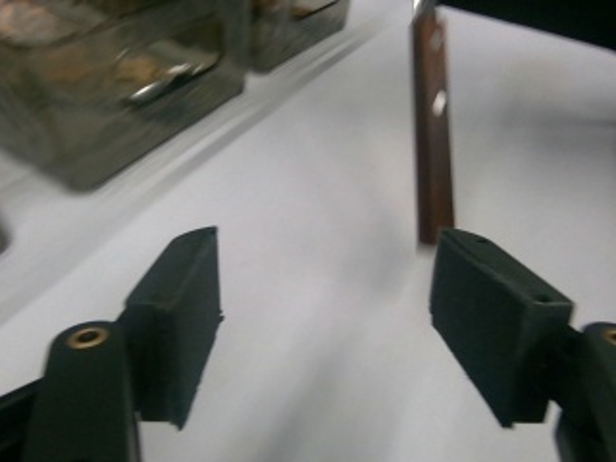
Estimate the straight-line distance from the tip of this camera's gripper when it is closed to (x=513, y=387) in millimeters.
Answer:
55

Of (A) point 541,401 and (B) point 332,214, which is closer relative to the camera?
(A) point 541,401

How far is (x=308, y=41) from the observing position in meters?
0.361

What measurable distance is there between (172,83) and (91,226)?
9.1 cm

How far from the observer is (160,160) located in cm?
23.6

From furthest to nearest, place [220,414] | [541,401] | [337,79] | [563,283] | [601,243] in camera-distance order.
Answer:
[337,79] > [601,243] > [563,283] > [220,414] > [541,401]

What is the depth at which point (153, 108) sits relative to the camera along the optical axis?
0.223 metres

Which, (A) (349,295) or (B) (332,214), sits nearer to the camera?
(A) (349,295)

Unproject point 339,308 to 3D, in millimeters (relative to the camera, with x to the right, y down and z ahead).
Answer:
(14, 34, 185)

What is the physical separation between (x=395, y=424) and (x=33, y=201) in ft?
0.640

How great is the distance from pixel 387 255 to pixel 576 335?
0.143 meters

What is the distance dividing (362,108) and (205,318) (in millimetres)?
256

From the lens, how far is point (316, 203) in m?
0.231

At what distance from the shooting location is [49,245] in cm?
18.5

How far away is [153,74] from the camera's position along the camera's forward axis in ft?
0.696

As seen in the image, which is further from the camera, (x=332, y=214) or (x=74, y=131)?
(x=332, y=214)

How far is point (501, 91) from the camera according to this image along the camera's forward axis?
359mm

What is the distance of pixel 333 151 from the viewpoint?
26.7 centimetres

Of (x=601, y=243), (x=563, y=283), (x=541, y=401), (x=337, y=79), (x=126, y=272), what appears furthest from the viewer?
(x=337, y=79)

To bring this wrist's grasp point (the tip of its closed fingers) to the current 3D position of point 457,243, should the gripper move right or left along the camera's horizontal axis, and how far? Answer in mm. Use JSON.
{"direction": "right", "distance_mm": 28}

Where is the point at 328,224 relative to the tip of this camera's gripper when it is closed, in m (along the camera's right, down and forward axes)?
(0.006, -0.011, 0.106)

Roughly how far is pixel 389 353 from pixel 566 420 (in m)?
0.108

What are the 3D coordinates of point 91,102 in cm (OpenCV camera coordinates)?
(-9.9, -5.9, 18.6)

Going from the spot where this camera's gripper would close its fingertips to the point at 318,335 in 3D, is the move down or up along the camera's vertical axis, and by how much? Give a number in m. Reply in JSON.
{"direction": "down", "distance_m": 0.036}

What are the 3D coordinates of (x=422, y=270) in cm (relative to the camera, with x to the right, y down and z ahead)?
(5.6, 1.9, 20.8)

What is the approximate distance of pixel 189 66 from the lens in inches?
9.30

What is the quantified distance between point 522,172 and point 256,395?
0.741 ft
